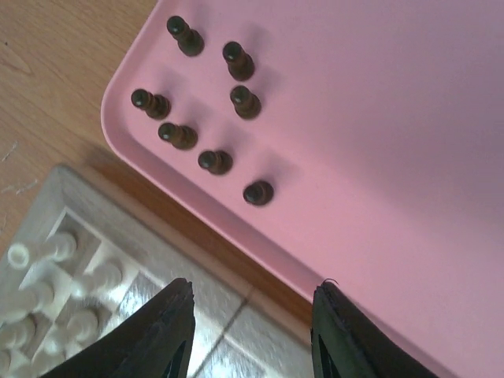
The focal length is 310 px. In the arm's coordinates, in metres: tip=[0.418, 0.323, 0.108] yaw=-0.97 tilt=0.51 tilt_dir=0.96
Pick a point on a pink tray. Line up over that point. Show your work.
Pink tray: pixel (375, 138)
Going straight down, the gripper lands at: (285, 250)
Error right in the image ~ 0.050 m
Error up in the image ~ 0.065 m
Image right, in the arm's axes = (cos(yaw), sin(yaw)) = (cos(-0.97), sin(-0.97)) = (0.565, -0.825)
Image up, in the arm's axes = (-sin(yaw), cos(yaw)) = (0.825, 0.565)
Move = error right * image right + error up * image up = 0.050 * (0.565, -0.825) + 0.065 * (0.825, 0.565) = (0.082, -0.005) m
Goal = tip + move = (0.418, 0.323) + (0.082, -0.005) = (0.500, 0.318) m
Distance to move = sqrt(0.082**2 + (-0.005)**2) = 0.082 m
Already lined up (within 0.02 m)? 0.082 >= 0.02, so no
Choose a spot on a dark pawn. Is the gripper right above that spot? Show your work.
Dark pawn: pixel (191, 43)
Going straight down, the gripper lands at: (285, 250)
Error right in the image ~ -0.054 m
Error up in the image ~ 0.122 m
Image right, in the arm's axes = (cos(yaw), sin(yaw)) = (cos(-0.97), sin(-0.97)) = (0.565, -0.825)
Image up, in the arm's axes = (-sin(yaw), cos(yaw)) = (0.825, 0.565)
Move = error right * image right + error up * image up = -0.054 * (0.565, -0.825) + 0.122 * (0.825, 0.565) = (0.070, 0.113) m
Goal = tip + move = (0.418, 0.323) + (0.070, 0.113) = (0.488, 0.436) m
Distance to move = sqrt(0.070**2 + 0.113**2) = 0.133 m
Lined up (within 0.02 m)? 0.133 >= 0.02, so no
